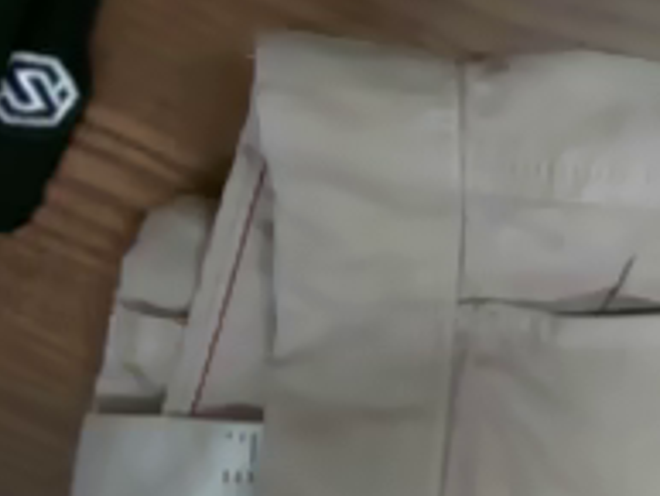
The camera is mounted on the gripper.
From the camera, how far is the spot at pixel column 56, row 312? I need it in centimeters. 29 centimeters or so.
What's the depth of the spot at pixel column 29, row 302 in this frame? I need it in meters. It's about 0.29 meters away.
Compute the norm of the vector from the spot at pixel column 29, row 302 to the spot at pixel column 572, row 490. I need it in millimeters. Roughly 142 millimeters.
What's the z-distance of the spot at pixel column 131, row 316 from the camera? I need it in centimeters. 29 centimeters from the camera.
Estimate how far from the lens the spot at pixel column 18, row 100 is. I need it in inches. Around 11 inches.
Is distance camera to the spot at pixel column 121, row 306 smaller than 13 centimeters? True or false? False.
